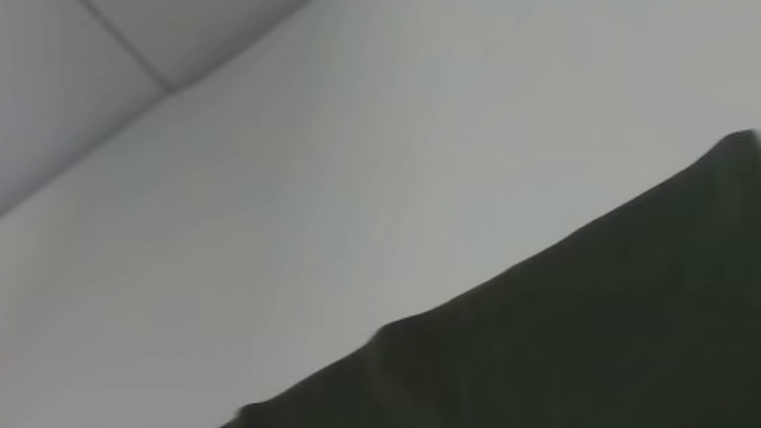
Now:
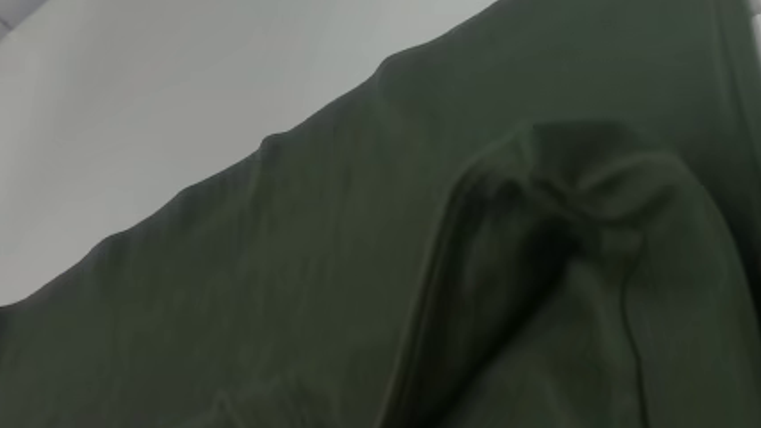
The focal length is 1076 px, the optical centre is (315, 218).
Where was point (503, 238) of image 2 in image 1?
out of view
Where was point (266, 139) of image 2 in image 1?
[243, 409]
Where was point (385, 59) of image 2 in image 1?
[380, 329]
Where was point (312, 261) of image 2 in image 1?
out of view
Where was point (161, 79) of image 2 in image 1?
[112, 329]
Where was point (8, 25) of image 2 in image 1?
out of view
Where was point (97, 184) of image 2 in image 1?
out of view
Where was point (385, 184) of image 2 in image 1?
out of view
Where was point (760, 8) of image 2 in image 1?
out of view
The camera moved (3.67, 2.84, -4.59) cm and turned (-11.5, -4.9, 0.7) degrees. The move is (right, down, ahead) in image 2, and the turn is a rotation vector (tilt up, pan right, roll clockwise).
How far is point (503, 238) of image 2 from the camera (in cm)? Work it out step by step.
In image 1: out of view, so can't triangulate
Depth by eye ≈ 33.4 cm
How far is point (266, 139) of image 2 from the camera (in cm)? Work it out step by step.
In image 1: (243, 409)
Lens distortion: small
Without the rotation = (243, 409) rotated by (11.5, 4.9, -0.7) degrees = (337, 191)
Shift in x = 337 − 266 = 71 px
Pixels from centre = 337 − 315 = 22 px
Depth = (focal length × move right − pixels from centre × move ahead) / shift = (1076 × 3.67 − 22 × (-4.59)) / 71 = (3948.92 − (-100.98)) / 71 = 4049.9 / 71 = 57.0 cm
